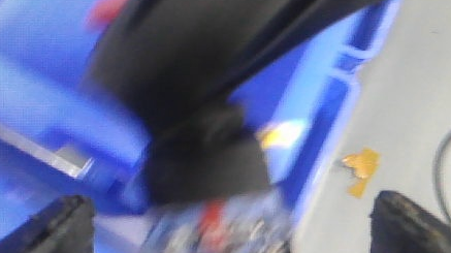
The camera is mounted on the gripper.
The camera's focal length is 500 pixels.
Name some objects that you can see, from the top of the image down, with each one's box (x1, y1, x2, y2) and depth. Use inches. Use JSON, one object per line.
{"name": "yellow object", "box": [343, 148, 380, 198], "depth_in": 49.8}
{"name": "red object", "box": [199, 200, 227, 253], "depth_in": 5.2}

